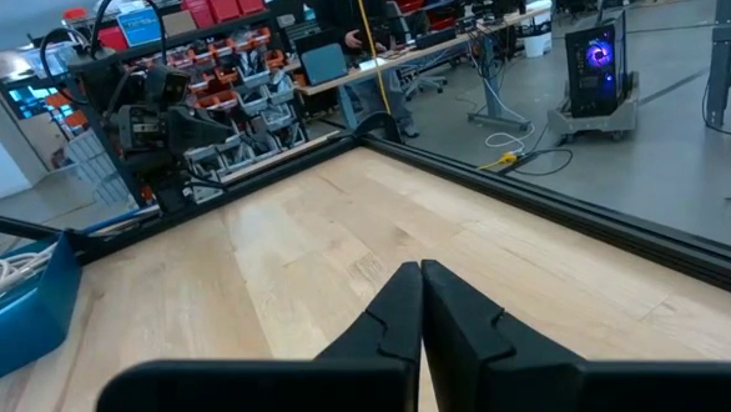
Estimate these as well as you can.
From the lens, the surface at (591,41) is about 227 cm away.
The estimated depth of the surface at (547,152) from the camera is 260 cm.
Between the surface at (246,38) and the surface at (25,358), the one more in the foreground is the surface at (25,358).
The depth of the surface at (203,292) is 49 cm.
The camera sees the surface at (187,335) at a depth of 42 cm.
